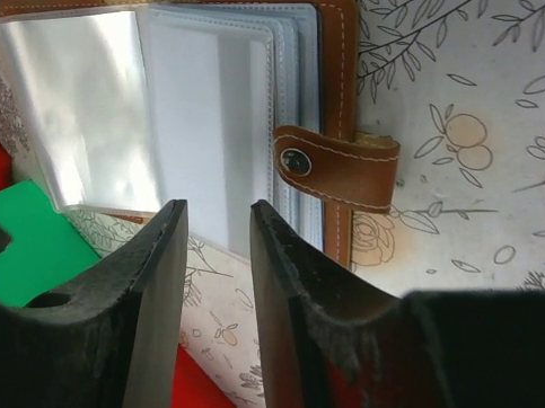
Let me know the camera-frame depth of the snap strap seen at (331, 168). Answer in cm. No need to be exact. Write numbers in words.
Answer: fourteen centimetres
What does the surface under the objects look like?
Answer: It is a pale surface printed with a pattern of leaves and flowers.
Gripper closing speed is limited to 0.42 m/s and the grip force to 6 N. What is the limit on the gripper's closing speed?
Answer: 0.42 m/s
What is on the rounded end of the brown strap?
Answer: A round, dark snap button is on the end of the strap.
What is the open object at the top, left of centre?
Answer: A brown card holder with clear plastic sleeves
